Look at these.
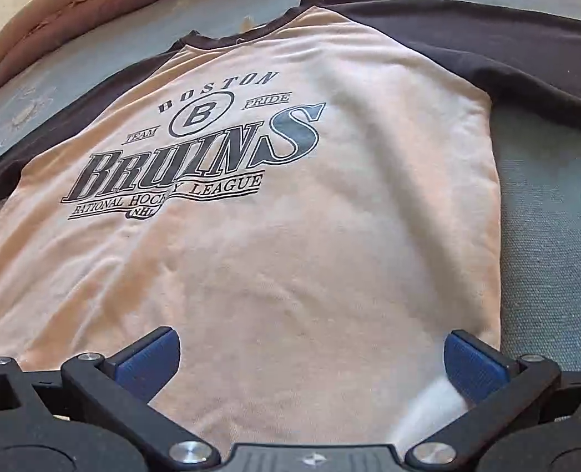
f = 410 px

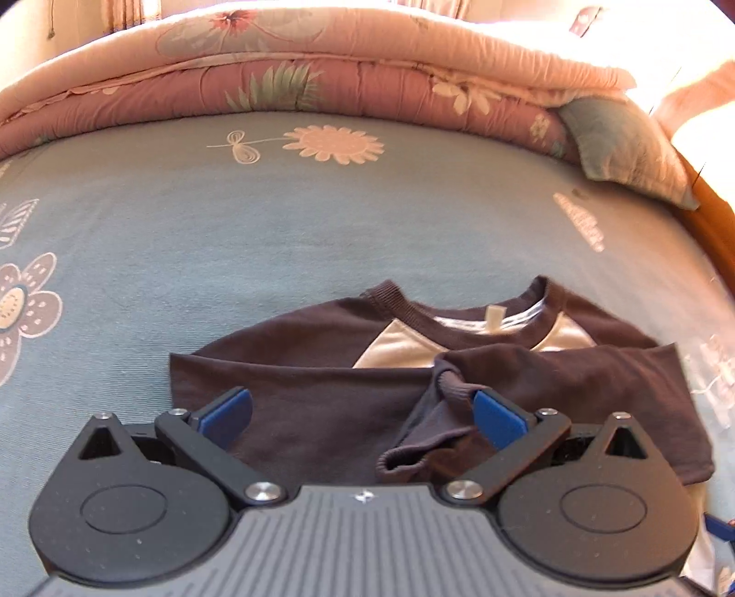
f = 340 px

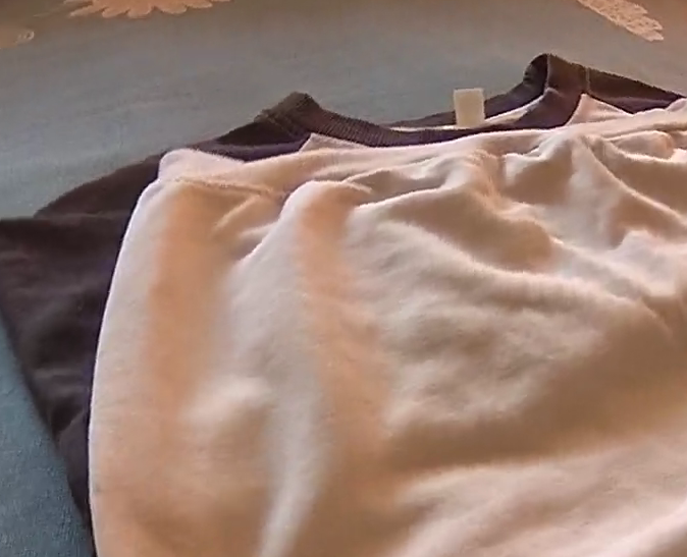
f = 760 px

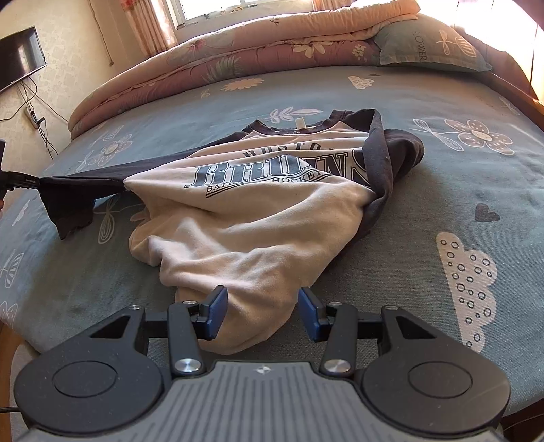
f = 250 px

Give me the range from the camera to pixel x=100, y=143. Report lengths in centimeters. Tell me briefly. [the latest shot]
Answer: Roughly 74.2 cm from the viewpoint.
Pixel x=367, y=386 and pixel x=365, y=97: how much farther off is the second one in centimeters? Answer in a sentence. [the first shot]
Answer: It's 10.8 cm deeper.
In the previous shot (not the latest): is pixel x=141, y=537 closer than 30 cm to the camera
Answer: yes
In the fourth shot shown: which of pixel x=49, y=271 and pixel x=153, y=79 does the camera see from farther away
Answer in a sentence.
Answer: I think pixel x=153, y=79.
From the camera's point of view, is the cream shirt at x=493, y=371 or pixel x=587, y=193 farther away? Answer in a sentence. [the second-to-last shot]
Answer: Pixel x=587, y=193 is the farther one.
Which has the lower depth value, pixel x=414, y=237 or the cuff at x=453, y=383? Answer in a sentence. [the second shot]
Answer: The cuff at x=453, y=383 is closest.
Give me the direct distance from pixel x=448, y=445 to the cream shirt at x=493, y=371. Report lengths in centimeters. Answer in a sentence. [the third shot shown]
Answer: They're about 3.1 cm apart.
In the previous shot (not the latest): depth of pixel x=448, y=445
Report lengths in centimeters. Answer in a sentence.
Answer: That's 22.0 cm.
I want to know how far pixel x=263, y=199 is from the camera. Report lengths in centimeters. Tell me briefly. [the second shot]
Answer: Approximately 34.4 cm.
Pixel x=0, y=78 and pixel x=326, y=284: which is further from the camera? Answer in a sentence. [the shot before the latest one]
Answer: Pixel x=0, y=78 is farther.
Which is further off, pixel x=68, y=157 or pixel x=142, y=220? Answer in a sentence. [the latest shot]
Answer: Pixel x=68, y=157 sits farther back.
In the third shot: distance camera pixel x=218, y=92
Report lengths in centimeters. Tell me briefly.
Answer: Roughly 43.3 cm from the viewpoint.
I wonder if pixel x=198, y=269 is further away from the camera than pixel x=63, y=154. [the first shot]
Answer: no
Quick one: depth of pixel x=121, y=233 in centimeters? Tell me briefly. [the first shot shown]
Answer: About 25.5 cm from the camera.
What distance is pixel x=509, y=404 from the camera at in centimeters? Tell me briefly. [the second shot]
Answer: Looks like 11.4 cm.
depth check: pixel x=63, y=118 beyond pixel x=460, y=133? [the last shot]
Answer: yes
